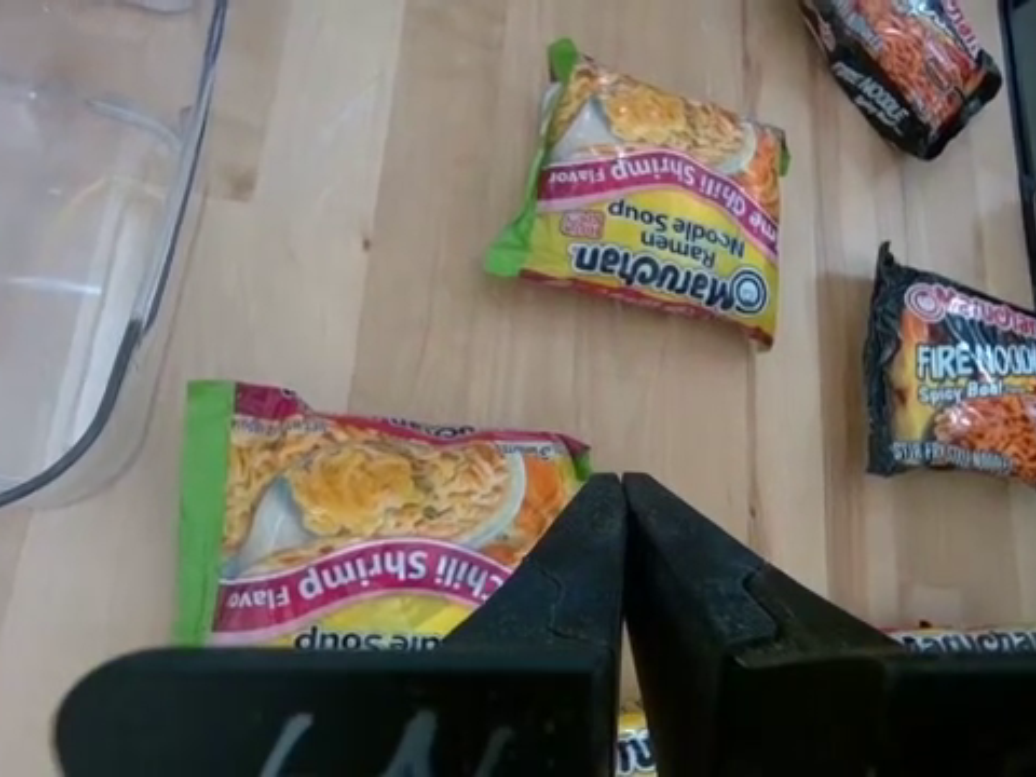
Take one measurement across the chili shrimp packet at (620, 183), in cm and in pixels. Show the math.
Physical span ≈ 11.7 cm
Opposite edges: (536, 158), (776, 230)
Apparent span = √((776 − 536)² + (230 − 158)²) = 251 px
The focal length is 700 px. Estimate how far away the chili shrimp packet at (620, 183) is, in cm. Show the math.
Distance = focal length × physical span ÷ apparent span = 700 × 11.7 ÷ 251 = 32.6 cm
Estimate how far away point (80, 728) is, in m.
0.04
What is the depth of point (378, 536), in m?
0.23
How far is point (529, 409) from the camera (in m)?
0.30
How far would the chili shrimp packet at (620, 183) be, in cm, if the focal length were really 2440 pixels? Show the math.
Distance = focal length × physical span ÷ apparent span = 2440 × 11.7 ÷ 251 = 113.7 cm
